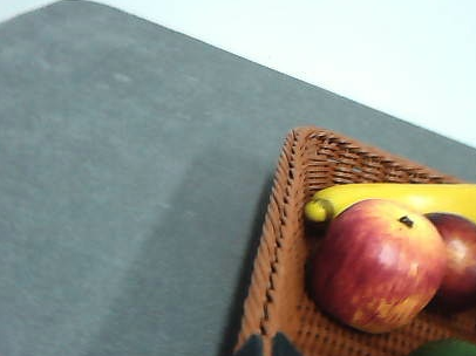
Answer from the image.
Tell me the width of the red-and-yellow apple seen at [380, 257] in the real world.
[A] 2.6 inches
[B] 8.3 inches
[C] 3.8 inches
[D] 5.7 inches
A
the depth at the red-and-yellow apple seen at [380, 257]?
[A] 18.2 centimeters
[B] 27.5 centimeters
B
